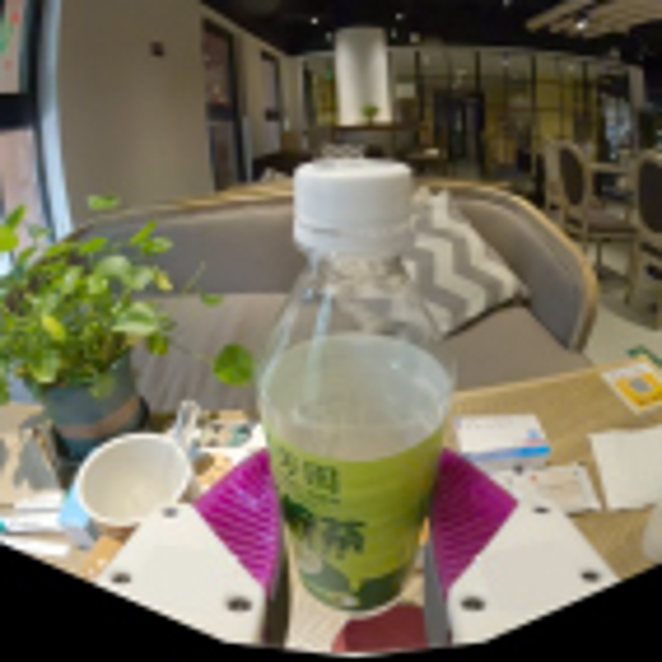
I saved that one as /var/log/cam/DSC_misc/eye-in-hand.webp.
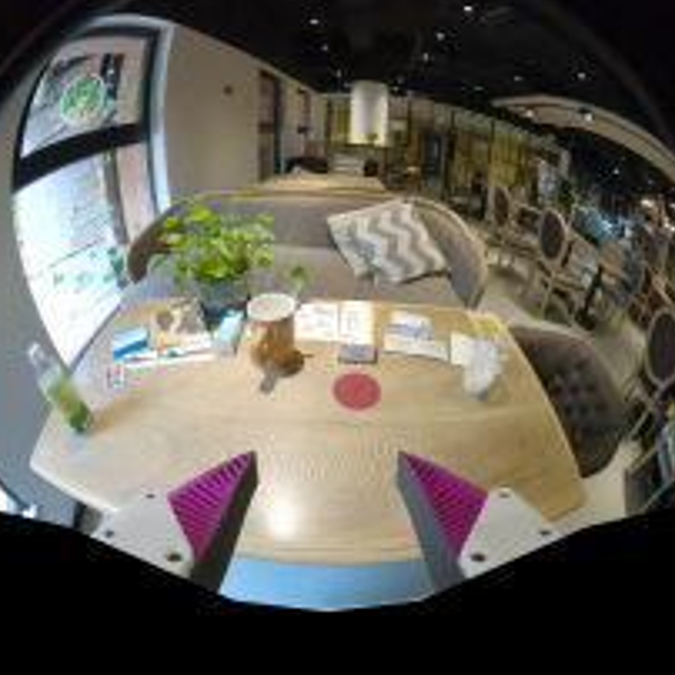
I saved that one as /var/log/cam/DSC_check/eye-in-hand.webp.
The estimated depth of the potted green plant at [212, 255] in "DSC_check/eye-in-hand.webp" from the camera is 576mm.
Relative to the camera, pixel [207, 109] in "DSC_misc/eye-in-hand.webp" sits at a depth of 2987mm.
